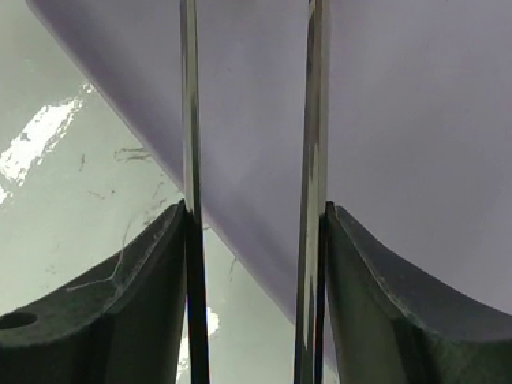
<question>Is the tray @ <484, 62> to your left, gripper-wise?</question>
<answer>no</answer>
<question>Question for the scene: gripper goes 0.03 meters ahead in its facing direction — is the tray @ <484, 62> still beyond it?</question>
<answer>yes</answer>
